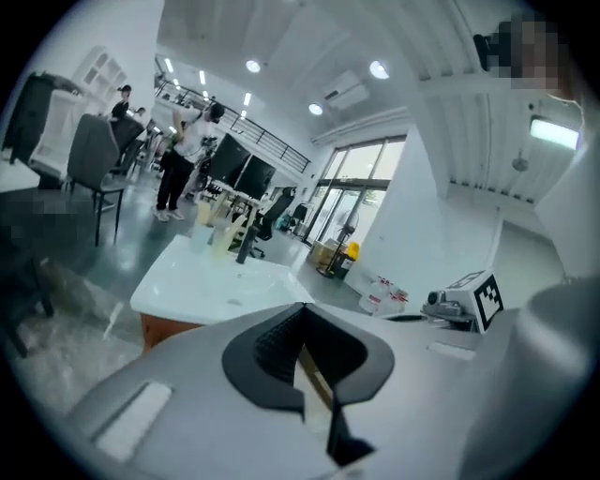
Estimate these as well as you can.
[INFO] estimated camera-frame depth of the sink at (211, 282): 39 cm
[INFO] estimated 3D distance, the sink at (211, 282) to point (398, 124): 515 cm
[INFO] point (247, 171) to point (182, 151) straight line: 86 cm
